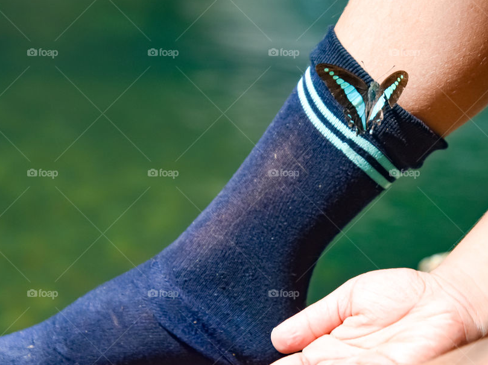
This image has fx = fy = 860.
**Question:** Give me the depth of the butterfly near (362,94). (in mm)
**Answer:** approximately 421 mm

